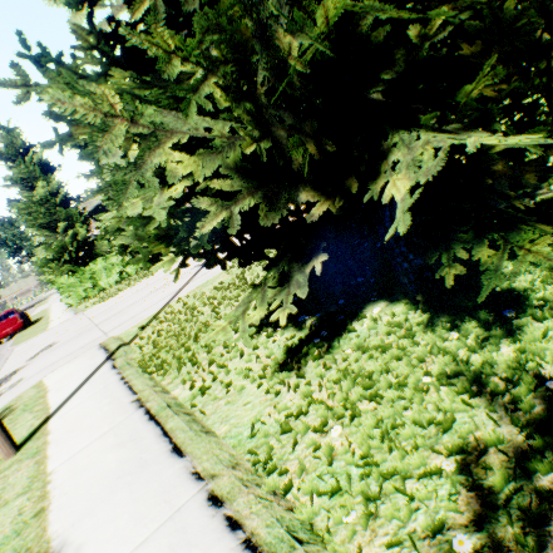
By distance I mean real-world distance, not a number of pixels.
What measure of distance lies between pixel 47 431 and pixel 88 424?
3.14 ft

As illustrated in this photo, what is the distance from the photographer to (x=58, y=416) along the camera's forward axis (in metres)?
6.11

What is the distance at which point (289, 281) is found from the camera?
135 inches

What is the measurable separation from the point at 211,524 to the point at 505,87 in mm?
3757

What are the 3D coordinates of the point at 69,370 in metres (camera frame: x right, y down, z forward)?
(-4.43, 1.97, 8.59)

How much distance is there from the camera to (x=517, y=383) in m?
2.66

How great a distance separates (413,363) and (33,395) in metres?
7.77

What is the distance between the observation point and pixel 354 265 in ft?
21.1

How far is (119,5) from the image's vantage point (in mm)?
3652

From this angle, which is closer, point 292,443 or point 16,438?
point 292,443

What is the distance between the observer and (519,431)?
7.80 ft

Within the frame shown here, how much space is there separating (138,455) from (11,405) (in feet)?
19.2

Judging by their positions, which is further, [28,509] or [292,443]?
[28,509]

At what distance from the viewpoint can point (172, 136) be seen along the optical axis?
7.72 feet

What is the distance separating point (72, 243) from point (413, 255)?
2633 centimetres

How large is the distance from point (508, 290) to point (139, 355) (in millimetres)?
5893

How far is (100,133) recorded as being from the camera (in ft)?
6.62

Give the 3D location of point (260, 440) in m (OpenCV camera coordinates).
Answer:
(-0.14, 1.30, 3.36)

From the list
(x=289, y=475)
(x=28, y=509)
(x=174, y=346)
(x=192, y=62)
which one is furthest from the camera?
(x=174, y=346)

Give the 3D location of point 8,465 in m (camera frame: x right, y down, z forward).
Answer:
(-3.45, 2.40, 5.23)

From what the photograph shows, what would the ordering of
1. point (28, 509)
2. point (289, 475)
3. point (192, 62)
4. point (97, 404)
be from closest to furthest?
point (192, 62) < point (289, 475) < point (28, 509) < point (97, 404)

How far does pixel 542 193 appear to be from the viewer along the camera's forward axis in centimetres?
548

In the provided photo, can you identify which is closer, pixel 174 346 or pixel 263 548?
pixel 263 548
